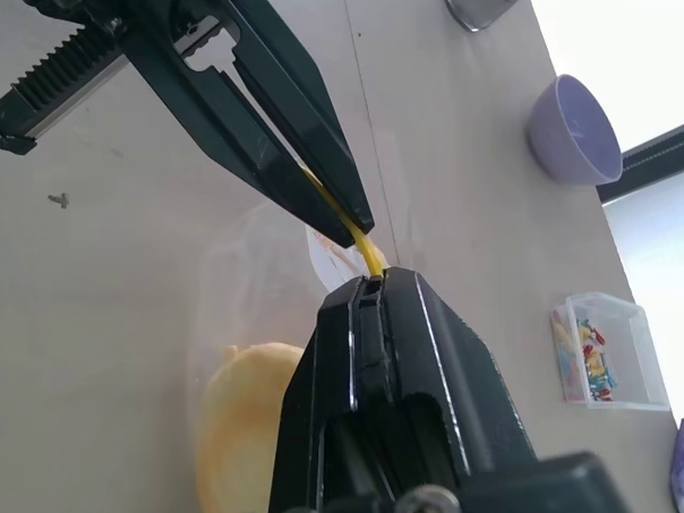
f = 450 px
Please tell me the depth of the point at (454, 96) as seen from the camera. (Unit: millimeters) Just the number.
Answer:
463
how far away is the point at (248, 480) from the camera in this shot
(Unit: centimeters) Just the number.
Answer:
17.4
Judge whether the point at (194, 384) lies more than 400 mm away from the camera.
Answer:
No
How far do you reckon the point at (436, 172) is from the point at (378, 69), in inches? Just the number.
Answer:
4.1
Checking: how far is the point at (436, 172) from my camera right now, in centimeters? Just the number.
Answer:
39.5
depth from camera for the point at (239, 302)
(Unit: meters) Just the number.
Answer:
0.229
